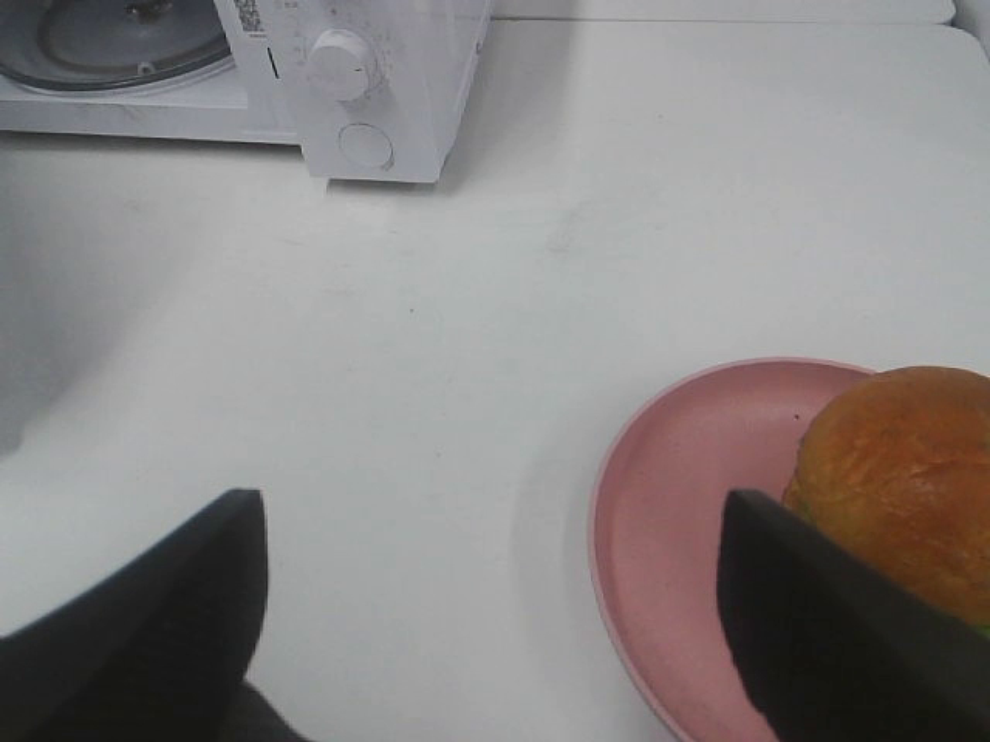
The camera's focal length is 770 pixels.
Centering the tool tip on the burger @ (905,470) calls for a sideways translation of 150 millimeters to the right.
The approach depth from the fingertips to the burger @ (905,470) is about 140 millimeters.
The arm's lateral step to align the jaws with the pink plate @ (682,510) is 93 millimeters to the right.
